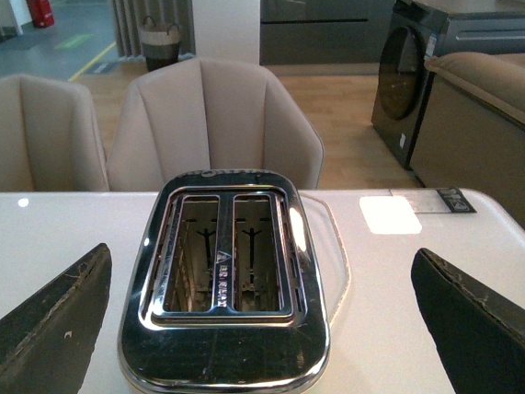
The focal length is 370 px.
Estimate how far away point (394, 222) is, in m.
0.64
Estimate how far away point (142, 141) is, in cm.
82.2
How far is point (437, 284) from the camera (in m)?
0.09
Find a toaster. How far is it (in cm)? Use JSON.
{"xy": [221, 363], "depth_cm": 23.1}
